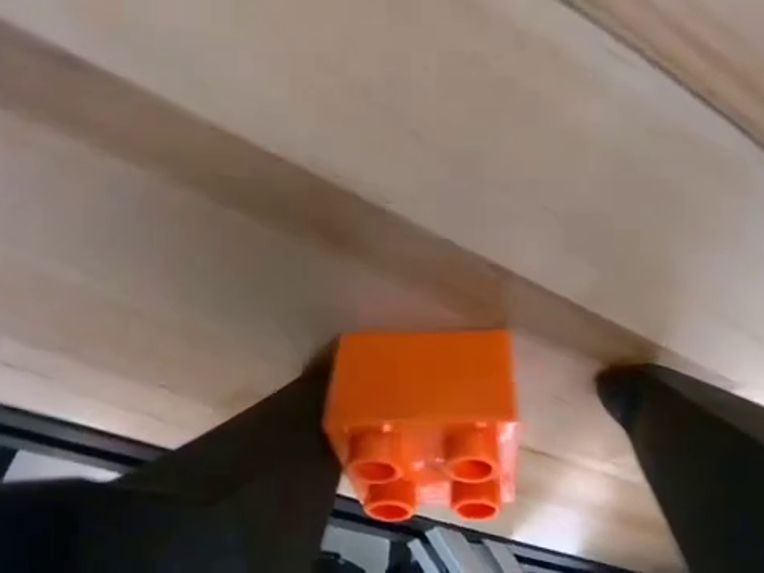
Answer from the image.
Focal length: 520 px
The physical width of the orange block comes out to 0.029 m.
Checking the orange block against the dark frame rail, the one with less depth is the orange block.
